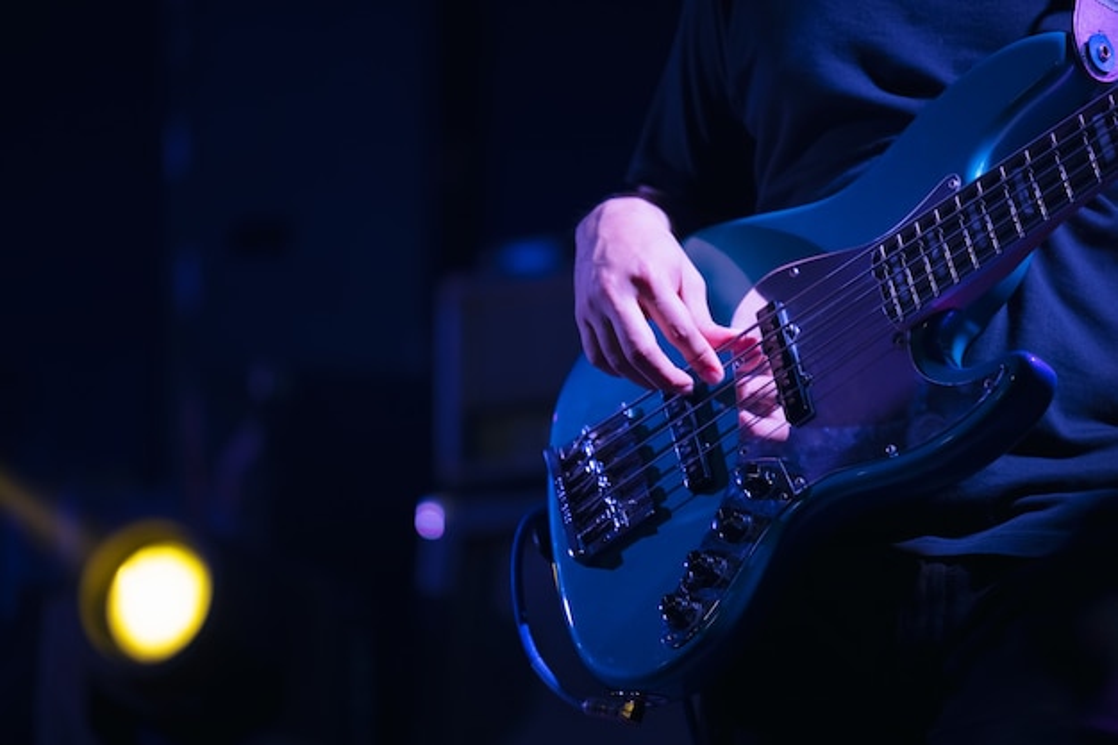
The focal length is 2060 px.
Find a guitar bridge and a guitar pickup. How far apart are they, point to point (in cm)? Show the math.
Guitar bridge: pixel (600, 485), depth ≈ 171.2 cm
Guitar pickup: pixel (784, 361), depth ≈ 161.2 cm
Offset across the image ≈ 17.5 cm
Depth offset = 171.2 − 161.2 = 10.0 cm
Distance = √(offset across the image² + depth offset²) = √(17.5² + 10.0²) = 20.2 cm
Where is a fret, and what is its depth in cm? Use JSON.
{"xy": [945, 247], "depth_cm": 152.4}
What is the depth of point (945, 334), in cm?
153.1
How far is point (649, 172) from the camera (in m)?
1.88
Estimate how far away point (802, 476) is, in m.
1.57
